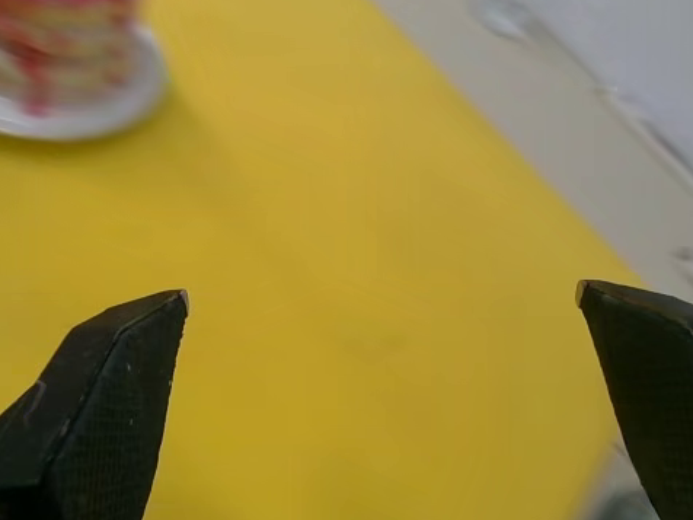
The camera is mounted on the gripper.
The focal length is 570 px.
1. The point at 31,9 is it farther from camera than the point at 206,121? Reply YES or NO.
NO
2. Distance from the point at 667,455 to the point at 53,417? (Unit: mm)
about 78 mm
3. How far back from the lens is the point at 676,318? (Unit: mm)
about 76 mm
